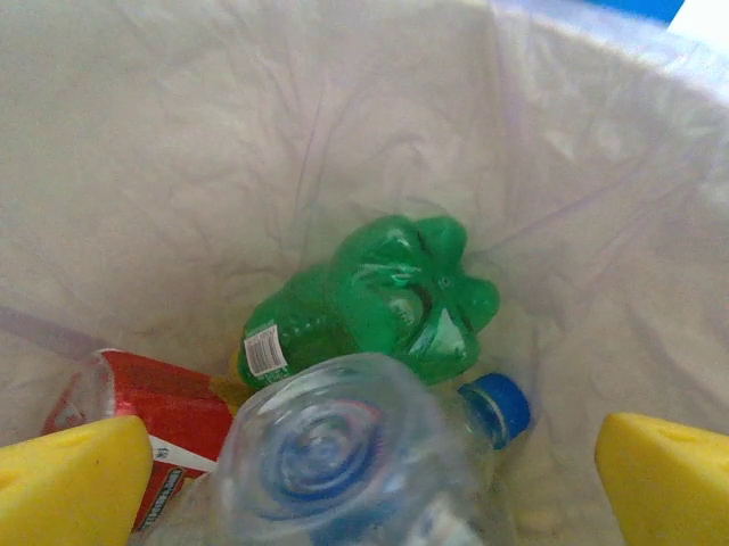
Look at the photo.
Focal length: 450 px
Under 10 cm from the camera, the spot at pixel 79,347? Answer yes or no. No.
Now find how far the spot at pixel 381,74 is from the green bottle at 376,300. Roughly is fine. 7 cm.
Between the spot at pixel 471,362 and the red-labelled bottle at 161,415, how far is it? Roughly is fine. 12 cm.
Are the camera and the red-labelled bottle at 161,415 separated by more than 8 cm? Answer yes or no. Yes.
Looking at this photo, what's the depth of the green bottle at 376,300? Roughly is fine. 14 cm.
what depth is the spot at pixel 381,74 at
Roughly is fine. 12 cm.
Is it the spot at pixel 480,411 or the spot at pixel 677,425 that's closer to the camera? The spot at pixel 677,425.
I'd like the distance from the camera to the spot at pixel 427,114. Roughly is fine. 13 cm.
